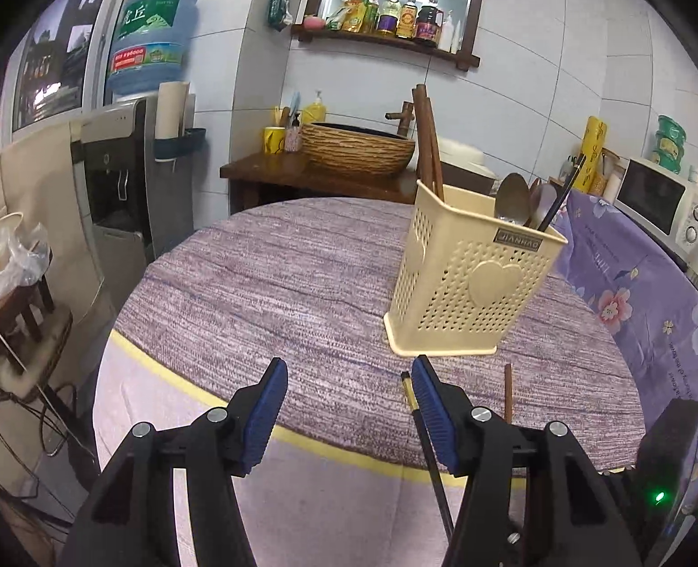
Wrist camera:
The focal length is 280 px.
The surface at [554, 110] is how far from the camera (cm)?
That's 80.2 centimetres.
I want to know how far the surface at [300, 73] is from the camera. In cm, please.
That's 92.1 centimetres.
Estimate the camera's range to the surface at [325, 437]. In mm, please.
Around 183 millimetres.
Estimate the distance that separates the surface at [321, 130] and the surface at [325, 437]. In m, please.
Around 0.766 metres, point to point.
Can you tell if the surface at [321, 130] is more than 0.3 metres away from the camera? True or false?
true
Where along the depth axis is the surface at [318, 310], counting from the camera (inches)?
11.7 inches.
